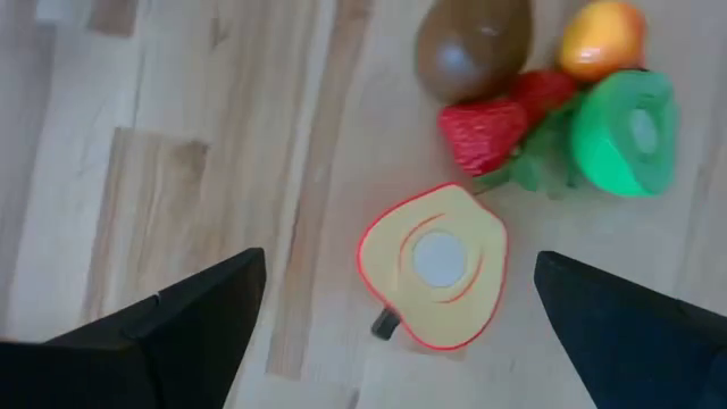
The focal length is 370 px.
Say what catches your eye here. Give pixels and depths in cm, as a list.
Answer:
- strawberry (486, 128): 13.8 cm
- apple slice (433, 264): 13.8 cm

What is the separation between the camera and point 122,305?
0.540 ft

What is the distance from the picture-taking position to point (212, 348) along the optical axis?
3.11 inches

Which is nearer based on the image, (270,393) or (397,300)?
(397,300)

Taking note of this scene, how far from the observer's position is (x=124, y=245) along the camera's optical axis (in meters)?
0.164

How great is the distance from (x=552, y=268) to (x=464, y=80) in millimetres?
81

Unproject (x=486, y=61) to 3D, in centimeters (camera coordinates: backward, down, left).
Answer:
(-13.7, -5.4, -4.5)

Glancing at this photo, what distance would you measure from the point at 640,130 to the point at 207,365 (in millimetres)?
166

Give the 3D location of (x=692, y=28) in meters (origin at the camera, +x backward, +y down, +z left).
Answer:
(-0.168, -0.082, -0.150)

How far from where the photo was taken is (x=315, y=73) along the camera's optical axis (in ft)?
0.542

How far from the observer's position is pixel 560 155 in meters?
0.148

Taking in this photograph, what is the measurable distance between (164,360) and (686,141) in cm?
21.9

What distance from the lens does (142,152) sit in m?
0.164

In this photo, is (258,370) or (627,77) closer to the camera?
(627,77)

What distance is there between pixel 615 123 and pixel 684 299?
98 mm

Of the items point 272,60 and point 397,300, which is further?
point 272,60

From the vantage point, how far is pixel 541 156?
14.3cm

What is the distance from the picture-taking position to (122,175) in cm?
16.4
